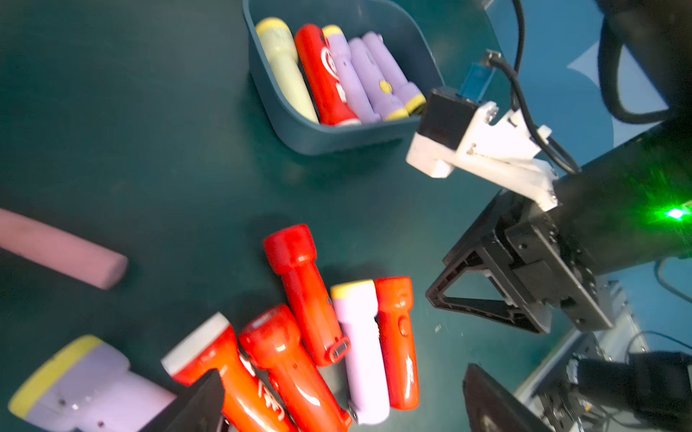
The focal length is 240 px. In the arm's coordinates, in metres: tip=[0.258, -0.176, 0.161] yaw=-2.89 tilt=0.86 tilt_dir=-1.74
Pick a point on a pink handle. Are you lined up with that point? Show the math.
Pink handle: pixel (56, 249)
Where the gripper would land if it went straight down: (284, 338)
Offset right in the image ≈ -0.150 m
Offset up in the image ≈ 0.057 m
Image right, in the arm's axes = (cos(yaw), sin(yaw)) = (cos(-2.89), sin(-2.89)) = (-0.969, -0.249)
Image up, in the arm's axes = (-sin(yaw), cos(yaw)) = (0.249, -0.969)
Move = offset right · image right + offset up · image up = -0.150 · (-0.969, -0.249) + 0.057 · (0.249, -0.969) = (0.160, -0.018) m
New position = tip + move = (0.258, -0.176) + (0.160, -0.018) = (0.418, -0.194) m
Distance to move = √(0.160² + (-0.018)²) = 0.161 m
Lined up (within 0.02 m)? 0.161 ≥ 0.02, so no
